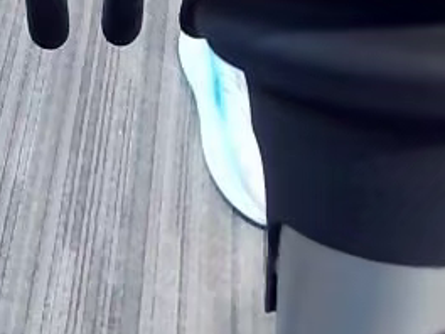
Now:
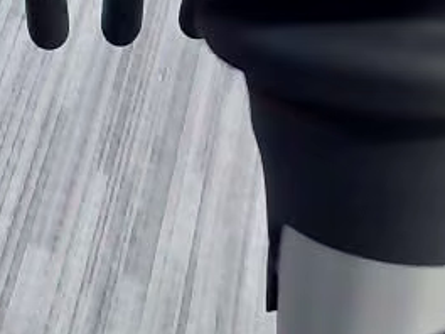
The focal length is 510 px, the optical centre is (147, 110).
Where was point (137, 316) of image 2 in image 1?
out of view
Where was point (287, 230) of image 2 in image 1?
on the gripper
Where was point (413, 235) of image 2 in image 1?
on the gripper
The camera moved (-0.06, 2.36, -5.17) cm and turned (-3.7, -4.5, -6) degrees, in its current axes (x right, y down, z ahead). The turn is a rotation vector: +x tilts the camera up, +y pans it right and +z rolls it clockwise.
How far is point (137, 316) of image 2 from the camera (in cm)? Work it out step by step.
In image 1: out of view, so can't triangulate
Estimated depth ~ 47.4 cm
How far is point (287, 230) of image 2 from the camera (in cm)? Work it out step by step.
In image 1: it moves with the camera, so can't triangulate
Estimated depth ~ 7.2 cm
